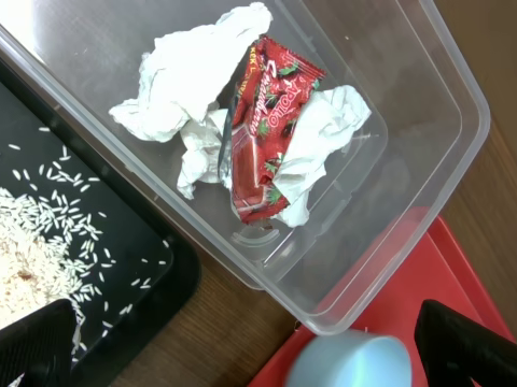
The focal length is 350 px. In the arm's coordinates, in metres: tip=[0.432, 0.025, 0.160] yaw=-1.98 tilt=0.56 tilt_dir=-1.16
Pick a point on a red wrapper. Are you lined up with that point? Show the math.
Red wrapper: at (281, 80)
Spot straight below the gripper: (154, 229)
Gap right in the picture ≈ 0.080 m
Gap up in the picture ≈ 0.105 m
Picture right, in the arm's axes = (cos(yaw), sin(yaw)) = (cos(-1.98), sin(-1.98)) = (-0.398, -0.917)
Picture up, in the arm's axes = (-sin(yaw), cos(yaw)) = (0.917, -0.398)
Move = gap right × picture right + gap up × picture up = 0.080 × (-0.398, -0.917) + 0.105 × (0.917, -0.398) = (0.064, -0.115) m
Goal = tip + move = (0.432, 0.025) + (0.064, -0.115) = (0.496, -0.090) m
Distance to move = √(0.064² + (-0.115)²) = 0.132 m
Lined up (within 0.02 m)? 0.132 ≥ 0.02, so no
